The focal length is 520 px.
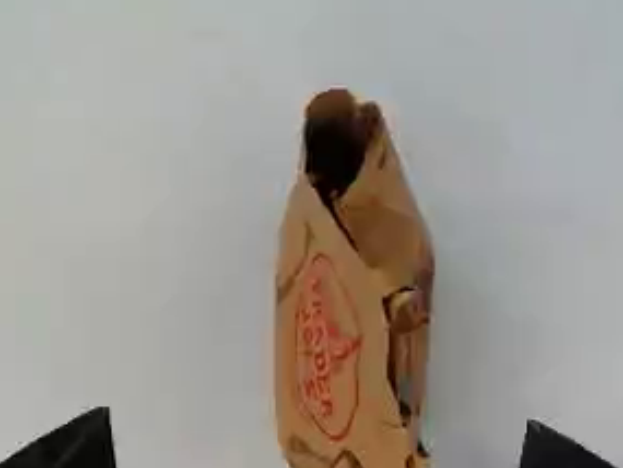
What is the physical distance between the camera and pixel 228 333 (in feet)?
2.274

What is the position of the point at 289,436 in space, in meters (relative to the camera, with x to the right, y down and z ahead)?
(-0.027, 0.243, 0.601)

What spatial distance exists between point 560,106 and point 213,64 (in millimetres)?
450

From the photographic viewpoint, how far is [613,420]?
0.657 m

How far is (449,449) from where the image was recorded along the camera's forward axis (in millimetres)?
664

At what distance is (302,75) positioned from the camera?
2.350 feet

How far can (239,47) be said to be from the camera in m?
0.724

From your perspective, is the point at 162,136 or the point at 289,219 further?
the point at 162,136

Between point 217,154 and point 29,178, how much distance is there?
258mm

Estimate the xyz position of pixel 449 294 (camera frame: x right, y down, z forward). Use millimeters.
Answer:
(180, 79, 682)

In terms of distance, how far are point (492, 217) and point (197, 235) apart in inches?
15.30

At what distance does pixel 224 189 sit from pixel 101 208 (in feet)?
0.552

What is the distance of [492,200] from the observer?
0.690 meters

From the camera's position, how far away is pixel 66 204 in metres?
0.718

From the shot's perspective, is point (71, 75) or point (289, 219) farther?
point (71, 75)

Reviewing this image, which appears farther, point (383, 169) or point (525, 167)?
point (525, 167)

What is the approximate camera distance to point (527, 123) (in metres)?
0.696
